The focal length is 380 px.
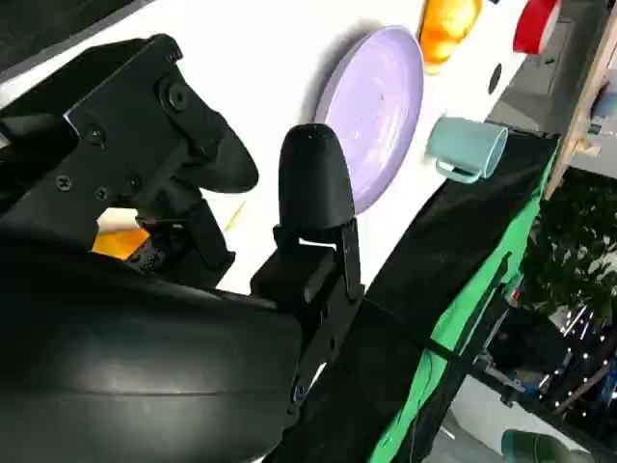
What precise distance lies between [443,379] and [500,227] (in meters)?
0.449

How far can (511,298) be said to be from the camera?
1.514 m

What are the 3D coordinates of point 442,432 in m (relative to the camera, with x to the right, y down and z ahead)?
(0.520, 0.772, 1.462)

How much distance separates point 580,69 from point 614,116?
401 millimetres

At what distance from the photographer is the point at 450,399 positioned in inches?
46.58

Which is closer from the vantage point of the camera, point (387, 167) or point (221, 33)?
point (221, 33)

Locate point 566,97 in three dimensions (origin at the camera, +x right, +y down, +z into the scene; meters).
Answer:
(1.214, -0.649, 1.761)

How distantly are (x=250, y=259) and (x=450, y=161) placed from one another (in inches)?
14.82

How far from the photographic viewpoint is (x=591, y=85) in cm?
159.6

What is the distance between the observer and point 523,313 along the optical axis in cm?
293.7

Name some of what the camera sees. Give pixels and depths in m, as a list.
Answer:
- plate [376, 107]: 0.410 m
- mug [468, 149]: 0.544 m

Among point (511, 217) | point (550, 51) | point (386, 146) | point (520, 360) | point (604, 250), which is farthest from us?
point (604, 250)

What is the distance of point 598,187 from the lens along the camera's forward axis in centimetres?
343.1

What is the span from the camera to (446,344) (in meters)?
0.902

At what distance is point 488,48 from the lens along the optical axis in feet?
2.022

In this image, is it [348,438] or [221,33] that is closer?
[221,33]

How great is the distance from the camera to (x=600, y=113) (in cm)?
179.9

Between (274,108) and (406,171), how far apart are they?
311mm
